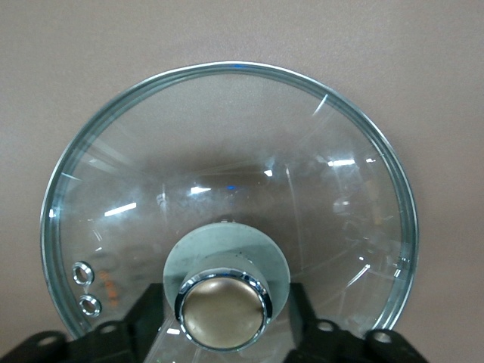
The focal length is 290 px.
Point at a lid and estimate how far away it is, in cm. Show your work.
Pixel: (252, 147)
Endpoints: (42, 211), (414, 211)
Apparent span = 414 − 42 = 372 px
True span ≈ 23.3 cm
Depth = focal length × true span ÷ apparent span = 290 × 23.3 ÷ 372 = 18.2 cm
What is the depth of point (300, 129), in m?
0.179
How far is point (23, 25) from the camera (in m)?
0.167
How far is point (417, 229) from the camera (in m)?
0.188
